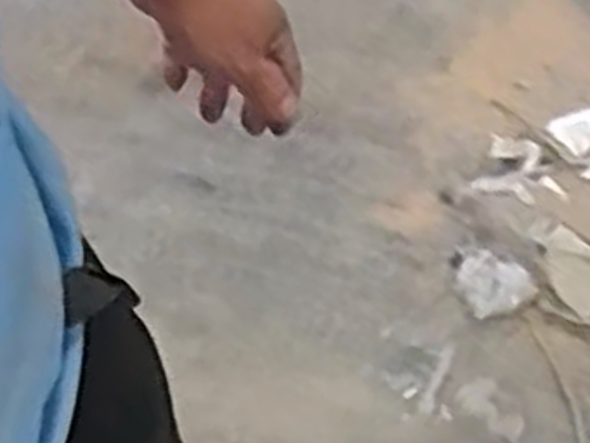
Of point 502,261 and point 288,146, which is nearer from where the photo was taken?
point 502,261

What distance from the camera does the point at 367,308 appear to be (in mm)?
1507

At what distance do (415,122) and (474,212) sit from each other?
0.180m

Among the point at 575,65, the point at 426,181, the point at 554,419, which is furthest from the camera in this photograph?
the point at 575,65

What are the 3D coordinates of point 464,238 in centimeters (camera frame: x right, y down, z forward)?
(22.3, 2.3, 154.1)

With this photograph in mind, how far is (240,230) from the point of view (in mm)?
1586

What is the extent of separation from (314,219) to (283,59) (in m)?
0.924

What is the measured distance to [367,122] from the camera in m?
1.688

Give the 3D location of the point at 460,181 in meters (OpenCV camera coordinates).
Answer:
(0.226, -0.055, 1.595)

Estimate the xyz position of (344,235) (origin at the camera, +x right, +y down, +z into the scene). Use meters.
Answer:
(0.066, 0.019, 1.574)

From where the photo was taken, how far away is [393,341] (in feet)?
4.810

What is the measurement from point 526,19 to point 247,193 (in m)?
0.561

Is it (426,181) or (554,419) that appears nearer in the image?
(554,419)

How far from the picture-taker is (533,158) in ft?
5.363

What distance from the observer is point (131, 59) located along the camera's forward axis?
1772 millimetres

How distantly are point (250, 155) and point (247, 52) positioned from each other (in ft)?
3.395

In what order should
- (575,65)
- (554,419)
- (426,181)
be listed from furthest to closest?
(575,65), (426,181), (554,419)

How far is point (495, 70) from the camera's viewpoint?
177.7 centimetres

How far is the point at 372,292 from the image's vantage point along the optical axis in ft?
4.995

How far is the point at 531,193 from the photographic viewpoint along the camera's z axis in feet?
5.178

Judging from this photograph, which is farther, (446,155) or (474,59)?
(474,59)

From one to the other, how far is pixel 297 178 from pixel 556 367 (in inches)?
18.06

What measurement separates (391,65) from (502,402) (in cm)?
58.5
